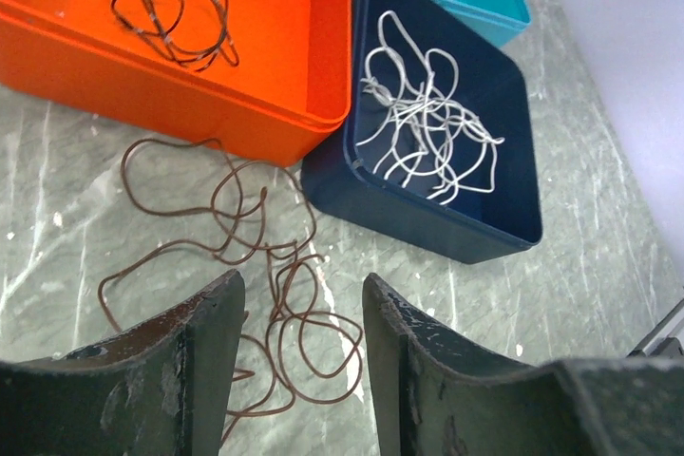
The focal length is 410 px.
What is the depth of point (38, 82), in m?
0.195
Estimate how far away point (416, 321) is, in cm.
9.7
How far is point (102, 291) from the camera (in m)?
0.198
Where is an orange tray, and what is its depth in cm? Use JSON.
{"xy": [55, 47], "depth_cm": 17.4}
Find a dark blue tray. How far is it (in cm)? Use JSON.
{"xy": [475, 230], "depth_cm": 27.9}
